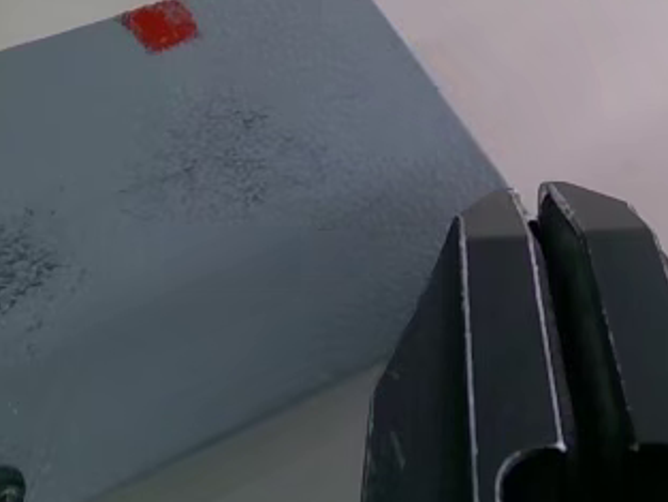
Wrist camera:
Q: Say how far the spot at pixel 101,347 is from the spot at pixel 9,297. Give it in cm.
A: 1.4 cm
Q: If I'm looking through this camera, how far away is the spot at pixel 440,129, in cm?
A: 11.7 cm
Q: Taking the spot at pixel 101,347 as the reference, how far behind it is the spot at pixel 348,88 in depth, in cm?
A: 2.1 cm
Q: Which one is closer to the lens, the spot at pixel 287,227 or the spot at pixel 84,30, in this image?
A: The spot at pixel 287,227
